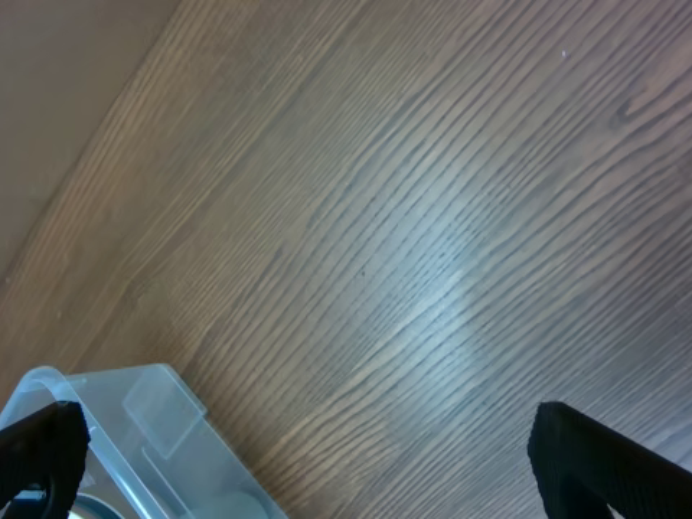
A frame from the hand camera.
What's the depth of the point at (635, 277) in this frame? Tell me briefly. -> The point at (635, 277) sits 12.8 inches from the camera.
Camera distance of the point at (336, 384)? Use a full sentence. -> The range from the camera to the point at (336, 384) is 15.4 inches.
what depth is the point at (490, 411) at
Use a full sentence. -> The point at (490, 411) appears at a camera distance of 13.9 inches.
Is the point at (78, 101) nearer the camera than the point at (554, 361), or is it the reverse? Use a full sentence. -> Between the point at (78, 101) and the point at (554, 361), the one more in the foreground is the point at (554, 361).
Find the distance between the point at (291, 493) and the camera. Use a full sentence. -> The camera sees the point at (291, 493) at a depth of 15.9 inches.
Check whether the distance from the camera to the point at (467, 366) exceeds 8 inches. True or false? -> True.
